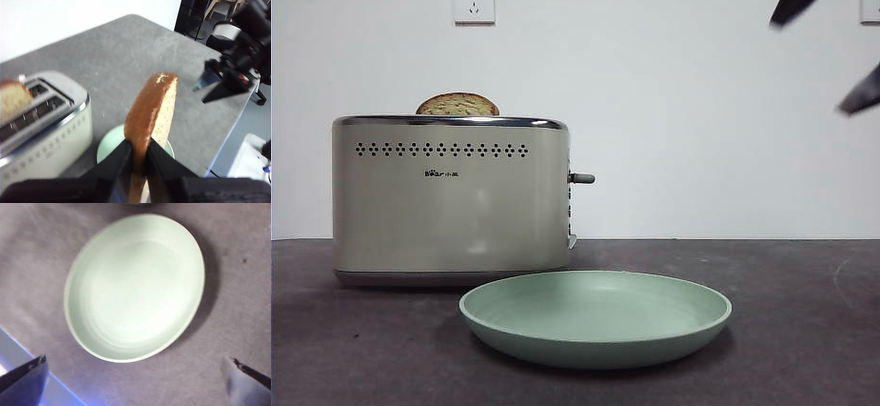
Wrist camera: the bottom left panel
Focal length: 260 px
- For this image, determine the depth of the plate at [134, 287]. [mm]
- 351 mm, roughly.
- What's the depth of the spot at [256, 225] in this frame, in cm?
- Around 30.2 cm.
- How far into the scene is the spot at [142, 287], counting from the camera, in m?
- It's roughly 0.345 m from the lens.
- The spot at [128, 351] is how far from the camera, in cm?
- 32.2 cm.
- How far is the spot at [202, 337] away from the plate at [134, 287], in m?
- Straight line: 0.113 m.
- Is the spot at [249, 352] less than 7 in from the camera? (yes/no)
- no
